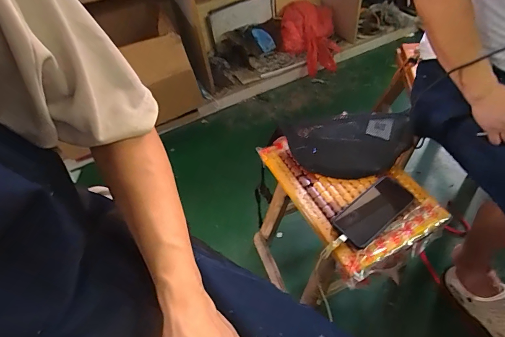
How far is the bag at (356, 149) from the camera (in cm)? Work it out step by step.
Opposite edges: (291, 155), (413, 135)
True size ≈ 27.4 cm
Size in the image = √((413 − 291)² + (155 − 135)²) = 124 px
Focal length ≈ 320 px
Distance = focal length × true size ÷ size in the image = 320 × 27.4 ÷ 124 = 70.7 cm
